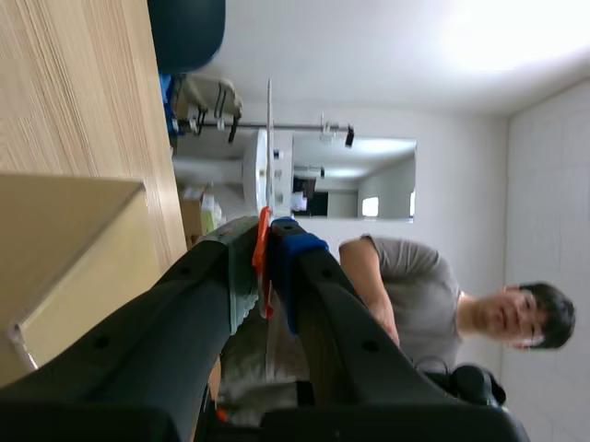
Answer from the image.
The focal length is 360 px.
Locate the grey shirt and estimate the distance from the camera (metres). column 415, row 286, 1.02 m
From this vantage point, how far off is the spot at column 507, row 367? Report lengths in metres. 2.40 m.
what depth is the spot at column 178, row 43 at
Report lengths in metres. 0.49 m.
